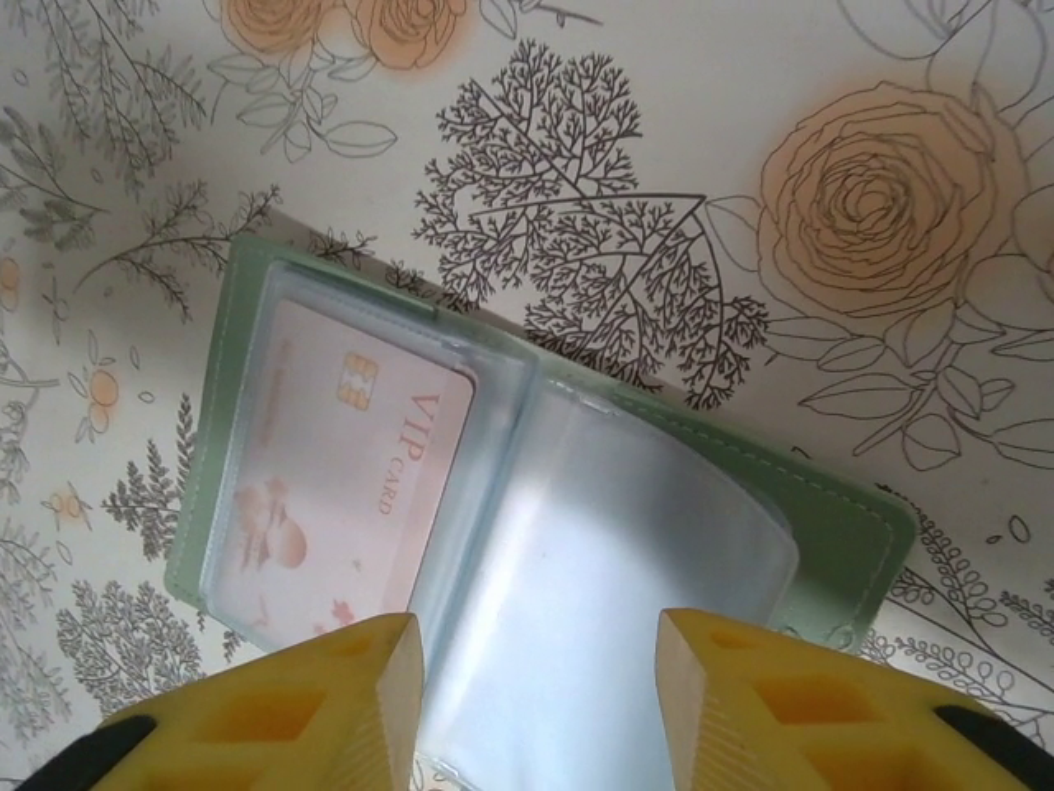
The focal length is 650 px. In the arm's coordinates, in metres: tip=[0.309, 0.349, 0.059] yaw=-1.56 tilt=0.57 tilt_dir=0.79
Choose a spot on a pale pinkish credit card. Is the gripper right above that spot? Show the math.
Pale pinkish credit card: pixel (356, 424)
Going straight down, the gripper lands at: (623, 558)
Offset right in the picture ≈ -0.059 m
Offset up in the picture ≈ 0.028 m
Picture right, in the arm's axes = (cos(yaw), sin(yaw)) = (cos(-1.56), sin(-1.56)) = (0.011, -1.000)
Picture up, in the arm's axes = (-sin(yaw), cos(yaw)) = (1.000, 0.011)
Move = offset right * picture right + offset up * picture up = -0.059 * (0.011, -1.000) + 0.028 * (1.000, 0.011) = (0.027, 0.059) m
Target = tip + move = (0.309, 0.349) + (0.027, 0.059) = (0.336, 0.408) m
Distance to move = sqrt(0.027^2 + 0.059^2) = 0.065 m
Lined up (within 0.02 m)? 0.065 >= 0.02, so no
